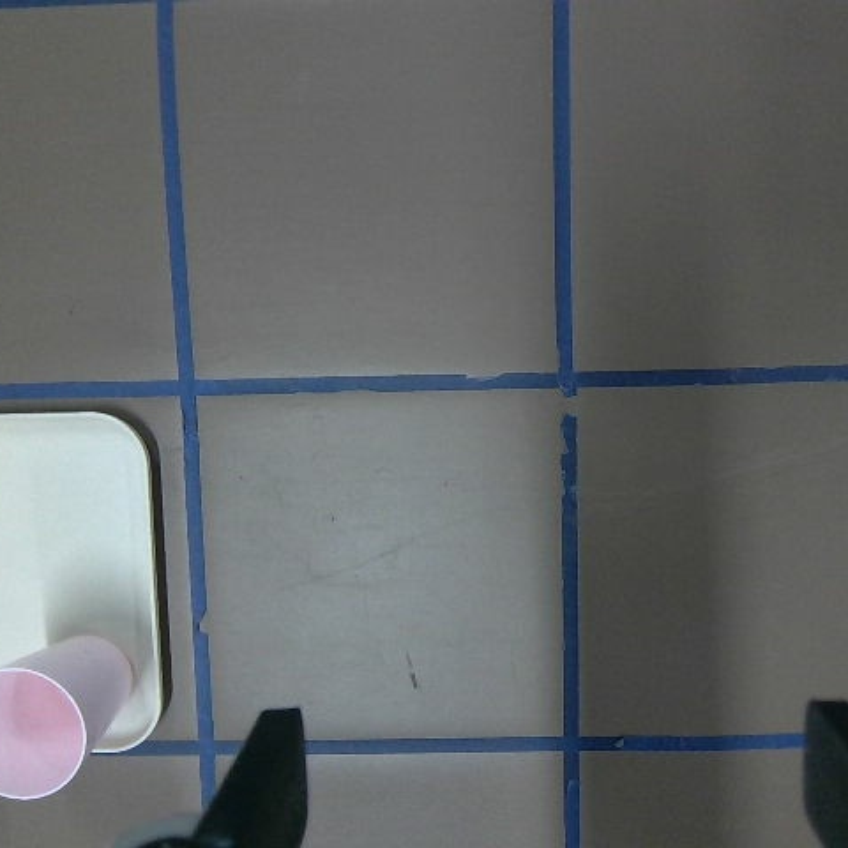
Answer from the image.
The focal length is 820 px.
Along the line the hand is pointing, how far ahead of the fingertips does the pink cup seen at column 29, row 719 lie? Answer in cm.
29.6 centimeters
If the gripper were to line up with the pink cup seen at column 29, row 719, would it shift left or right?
Left
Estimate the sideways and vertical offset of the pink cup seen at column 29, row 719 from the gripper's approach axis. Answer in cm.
Left 28.0 centimeters; down 14.7 centimeters
